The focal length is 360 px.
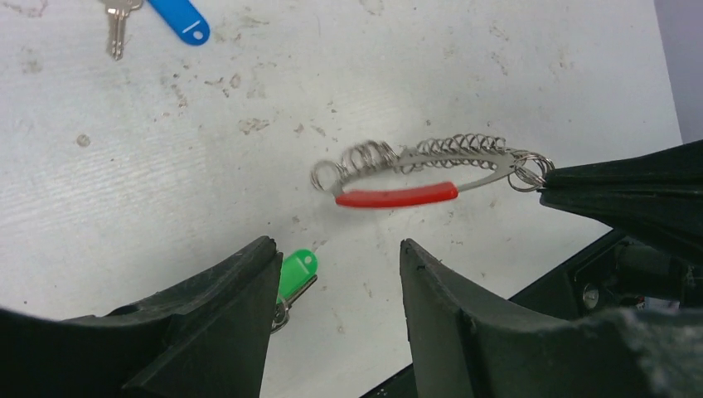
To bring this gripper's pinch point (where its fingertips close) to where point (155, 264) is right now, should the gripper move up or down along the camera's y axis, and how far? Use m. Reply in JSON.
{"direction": "down", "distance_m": 0.021}

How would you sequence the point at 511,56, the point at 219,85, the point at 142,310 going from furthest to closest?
1. the point at 511,56
2. the point at 219,85
3. the point at 142,310

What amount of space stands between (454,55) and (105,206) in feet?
1.033

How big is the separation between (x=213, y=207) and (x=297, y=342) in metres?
0.115

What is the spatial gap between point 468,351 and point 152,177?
223 millimetres

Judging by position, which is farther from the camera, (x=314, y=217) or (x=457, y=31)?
(x=457, y=31)

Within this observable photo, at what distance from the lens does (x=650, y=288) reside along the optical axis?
403 millimetres

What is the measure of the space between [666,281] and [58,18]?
579mm

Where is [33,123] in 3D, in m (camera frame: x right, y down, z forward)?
(-0.178, -0.045, 0.199)

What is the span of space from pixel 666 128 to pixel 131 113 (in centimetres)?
68.4

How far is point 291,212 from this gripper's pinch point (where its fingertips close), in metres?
0.122

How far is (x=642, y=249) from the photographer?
0.417m

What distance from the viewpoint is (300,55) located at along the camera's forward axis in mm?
273

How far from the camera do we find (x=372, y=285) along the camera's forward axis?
29.4 centimetres

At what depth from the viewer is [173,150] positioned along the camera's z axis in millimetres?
231

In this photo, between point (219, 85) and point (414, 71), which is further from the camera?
point (414, 71)

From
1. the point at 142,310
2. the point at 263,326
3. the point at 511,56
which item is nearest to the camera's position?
the point at 142,310

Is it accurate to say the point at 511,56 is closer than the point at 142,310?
No

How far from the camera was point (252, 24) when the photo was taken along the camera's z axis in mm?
257

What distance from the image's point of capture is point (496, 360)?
50 millimetres

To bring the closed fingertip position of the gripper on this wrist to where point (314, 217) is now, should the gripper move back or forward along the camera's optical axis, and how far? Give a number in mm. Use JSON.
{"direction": "forward", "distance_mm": 124}

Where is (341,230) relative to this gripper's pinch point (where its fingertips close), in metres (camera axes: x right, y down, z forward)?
(-0.001, 0.005, 0.134)

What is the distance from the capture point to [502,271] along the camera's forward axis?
0.362 metres

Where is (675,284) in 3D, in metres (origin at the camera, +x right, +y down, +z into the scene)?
(0.350, 0.087, 0.380)

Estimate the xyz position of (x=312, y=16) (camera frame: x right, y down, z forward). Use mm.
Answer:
(-29, -145, 278)

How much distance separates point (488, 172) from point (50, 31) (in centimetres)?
35.4

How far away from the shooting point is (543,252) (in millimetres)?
392
